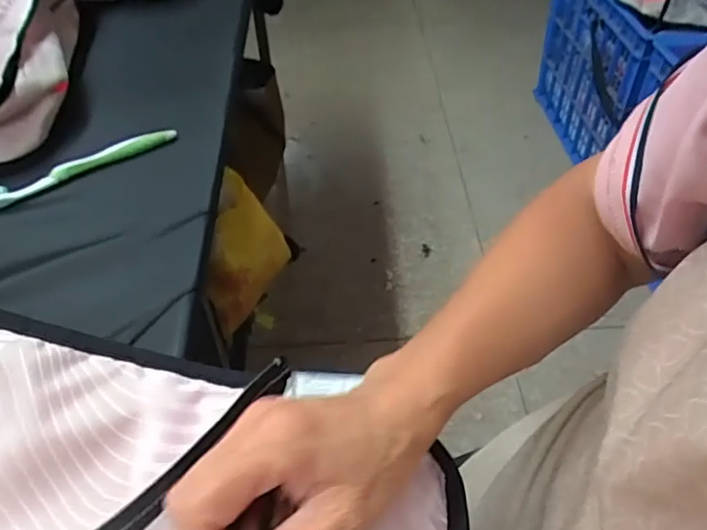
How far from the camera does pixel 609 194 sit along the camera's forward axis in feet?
1.12

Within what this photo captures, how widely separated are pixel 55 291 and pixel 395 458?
32.0 cm

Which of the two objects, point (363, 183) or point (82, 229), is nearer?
point (82, 229)

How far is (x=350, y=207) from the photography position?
164.3cm

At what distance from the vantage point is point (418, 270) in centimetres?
152.1

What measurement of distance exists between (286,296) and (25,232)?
0.94 meters

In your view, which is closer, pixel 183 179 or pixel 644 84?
pixel 183 179

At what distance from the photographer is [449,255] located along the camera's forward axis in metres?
1.55

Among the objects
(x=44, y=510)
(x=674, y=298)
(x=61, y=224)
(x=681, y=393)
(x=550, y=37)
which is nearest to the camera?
(x=681, y=393)

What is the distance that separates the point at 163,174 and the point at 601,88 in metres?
1.39

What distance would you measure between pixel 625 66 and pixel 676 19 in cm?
15.5

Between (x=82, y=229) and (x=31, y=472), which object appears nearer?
(x=31, y=472)

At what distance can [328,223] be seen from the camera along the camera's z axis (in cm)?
160.2

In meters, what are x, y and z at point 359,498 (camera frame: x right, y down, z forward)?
(0.003, 0.098, 0.252)

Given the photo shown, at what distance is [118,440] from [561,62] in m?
1.93

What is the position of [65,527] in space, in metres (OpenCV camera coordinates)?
(-0.149, 0.136, 0.319)

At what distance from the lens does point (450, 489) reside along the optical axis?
0.33 metres

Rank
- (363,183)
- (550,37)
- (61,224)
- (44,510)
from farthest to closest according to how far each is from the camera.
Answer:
(550,37) → (363,183) → (61,224) → (44,510)

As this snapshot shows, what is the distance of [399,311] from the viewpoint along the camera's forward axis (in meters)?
1.45

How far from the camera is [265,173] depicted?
50.20 inches

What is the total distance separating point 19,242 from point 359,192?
1225 mm

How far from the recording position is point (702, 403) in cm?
18.6

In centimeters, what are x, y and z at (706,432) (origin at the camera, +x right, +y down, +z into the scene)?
(11.0, 5.2, 18.0)
